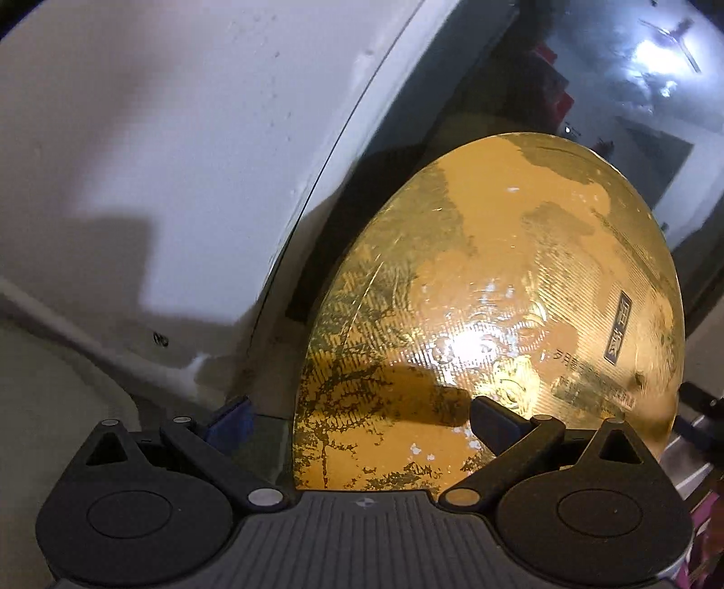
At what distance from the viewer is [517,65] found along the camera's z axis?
0.189 m

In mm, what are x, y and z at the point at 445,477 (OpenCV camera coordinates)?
(44, 90, 172)

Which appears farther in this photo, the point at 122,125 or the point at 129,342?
the point at 129,342

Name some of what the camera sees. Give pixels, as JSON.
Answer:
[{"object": "round gold foil disc", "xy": [498, 272]}, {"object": "small black label", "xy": [622, 326]}]

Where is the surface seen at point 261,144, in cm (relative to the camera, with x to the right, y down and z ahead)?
(-5.1, -8.2, 13.9)

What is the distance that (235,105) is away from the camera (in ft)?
0.414

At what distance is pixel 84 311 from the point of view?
20.6 cm

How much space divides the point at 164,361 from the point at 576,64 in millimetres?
429

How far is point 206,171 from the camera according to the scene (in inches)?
5.76

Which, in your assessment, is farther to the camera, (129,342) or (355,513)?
(129,342)

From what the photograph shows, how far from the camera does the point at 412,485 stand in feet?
0.551

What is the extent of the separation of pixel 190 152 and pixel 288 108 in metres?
0.056

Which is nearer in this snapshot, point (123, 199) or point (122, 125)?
point (122, 125)

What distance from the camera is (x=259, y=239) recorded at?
0.557 feet

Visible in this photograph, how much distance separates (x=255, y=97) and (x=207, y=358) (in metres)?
0.180

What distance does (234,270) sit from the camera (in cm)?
18.2

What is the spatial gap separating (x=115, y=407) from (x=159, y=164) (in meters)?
0.155

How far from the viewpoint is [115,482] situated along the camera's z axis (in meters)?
0.051
